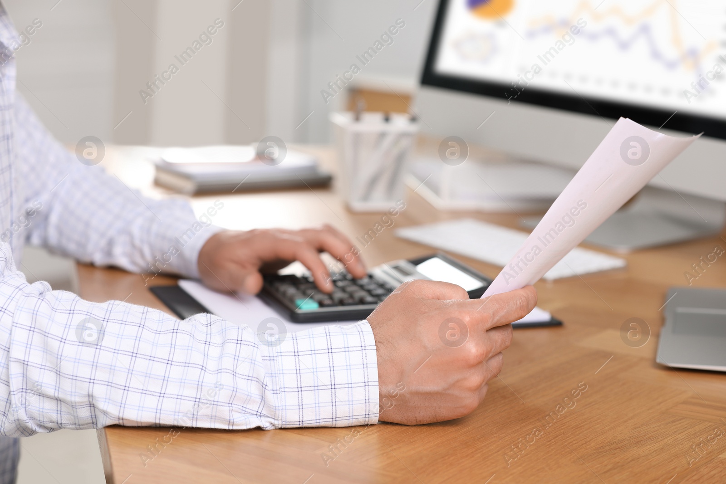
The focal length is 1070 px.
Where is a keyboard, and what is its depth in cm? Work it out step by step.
Pixel: (502, 246)
Opposite edges: (398, 229), (624, 266)
Size in pixels = √((624 − 398)² + (266 − 229)²) = 229 px
True size ≈ 23.2 cm
Depth = focal length × true size / size in pixels = 1070 × 23.2 / 229 = 108.4 cm
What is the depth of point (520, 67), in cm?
117.8
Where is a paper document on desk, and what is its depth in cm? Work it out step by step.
Pixel: (591, 198)
Opposite edges: (482, 296), (659, 133)
Size in pixels = √((659 − 482)² + (296 − 133)²) = 241 px
True size ≈ 16.0 cm
Depth = focal length × true size / size in pixels = 1070 × 16.0 / 241 = 71.0 cm
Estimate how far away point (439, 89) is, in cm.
128.1
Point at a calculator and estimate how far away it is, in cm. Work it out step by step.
Pixel: (361, 290)
Opposite edges: (266, 301), (490, 279)
Size in pixels = √((490 − 266)² + (301 − 279)²) = 225 px
True size ≈ 18.7 cm
Depth = focal length × true size / size in pixels = 1070 × 18.7 / 225 = 88.9 cm
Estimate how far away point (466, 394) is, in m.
0.73
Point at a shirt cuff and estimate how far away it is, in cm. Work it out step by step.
Pixel: (325, 377)
Opposite edges: (272, 386), (377, 366)
Size in pixels = √((377 − 272)² + (386 − 366)²) = 107 px
True size ≈ 7.3 cm
Depth = focal length × true size / size in pixels = 1070 × 7.3 / 107 = 73.0 cm
